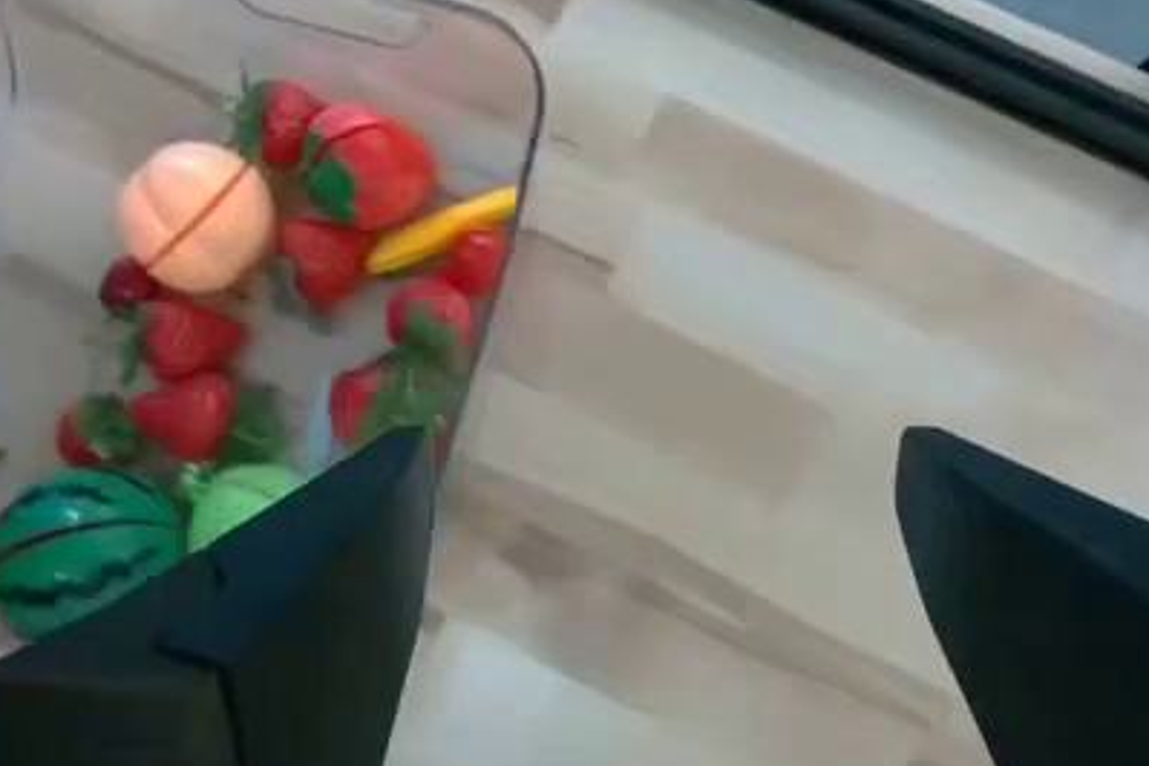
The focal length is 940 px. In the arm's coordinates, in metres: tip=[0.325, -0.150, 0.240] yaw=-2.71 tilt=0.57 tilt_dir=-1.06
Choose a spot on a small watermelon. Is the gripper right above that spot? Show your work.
Small watermelon: pixel (84, 537)
Where the gripper would land: (667, 495)
Gap right in the image: about -0.183 m
Gap up in the image: about -0.013 m
Image right, in the arm's axes = (cos(yaw), sin(yaw)) = (cos(-2.71), sin(-2.71)) = (-0.908, -0.418)
Image up, in the arm's axes = (-sin(yaw), cos(yaw)) = (0.418, -0.908)
Move = gap right * image right + gap up * image up = -0.183 * (-0.908, -0.418) + (-0.013) * (0.418, -0.908) = (0.161, 0.088) m
Target = tip + move = (0.325, -0.150) + (0.161, 0.088) = (0.486, -0.062) m
Distance to move = sqrt(0.161^2 + 0.088^2) = 0.183 m
Lined up (within 0.02 m)? 0.183 >= 0.02, so no
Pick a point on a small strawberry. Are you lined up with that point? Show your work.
Small strawberry: pixel (323, 249)
Where the gripper would land: (667, 495)
Gap right in the image: about -0.123 m
Gap up in the image: about 0.087 m
Image right, in the arm's axes = (cos(yaw), sin(yaw)) = (cos(-2.71), sin(-2.71)) = (-0.908, -0.418)
Image up, in the arm's axes = (-sin(yaw), cos(yaw)) = (0.418, -0.908)
Move = gap right * image right + gap up * image up = -0.123 * (-0.908, -0.418) + 0.087 * (0.418, -0.908) = (0.148, -0.028) m
Target = tip + move = (0.325, -0.150) + (0.148, -0.028) = (0.473, -0.178) m
Distance to move = sqrt(0.148^2 + (-0.028)^2) = 0.151 m
Lined up (within 0.02 m)? 0.151 >= 0.02, so no
